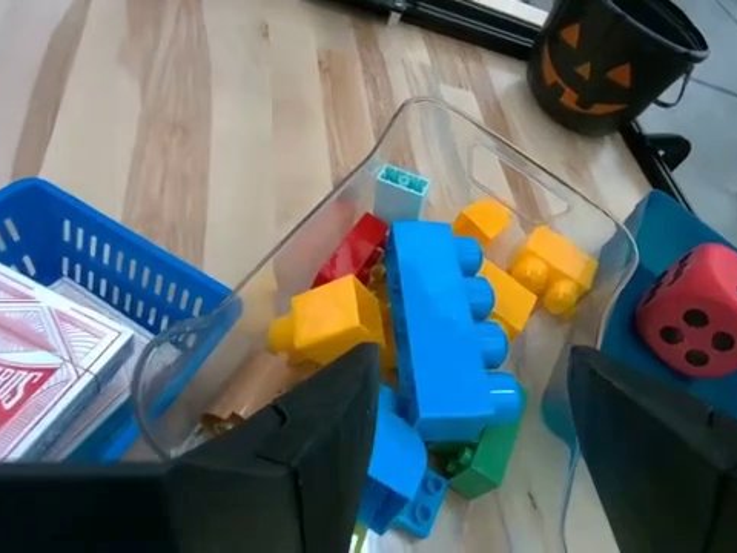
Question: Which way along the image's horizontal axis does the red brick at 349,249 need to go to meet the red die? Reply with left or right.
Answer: right

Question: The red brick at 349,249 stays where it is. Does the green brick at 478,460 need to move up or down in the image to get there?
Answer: up

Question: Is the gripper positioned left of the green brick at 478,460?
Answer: yep

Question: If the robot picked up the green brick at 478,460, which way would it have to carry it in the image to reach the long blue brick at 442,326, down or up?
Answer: up

